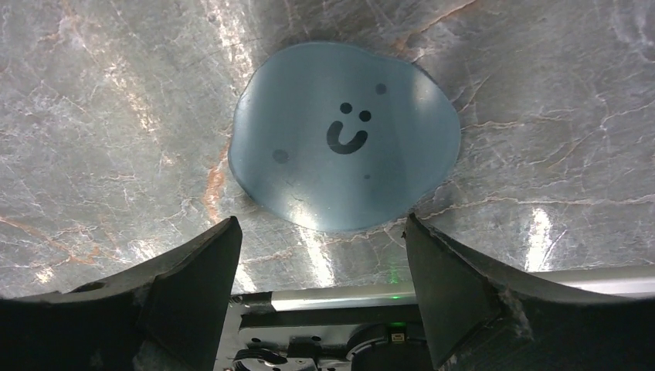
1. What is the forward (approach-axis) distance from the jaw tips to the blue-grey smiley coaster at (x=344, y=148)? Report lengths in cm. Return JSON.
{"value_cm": 1.3}
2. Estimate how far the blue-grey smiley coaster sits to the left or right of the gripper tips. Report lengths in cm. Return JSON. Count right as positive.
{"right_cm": 0.9}
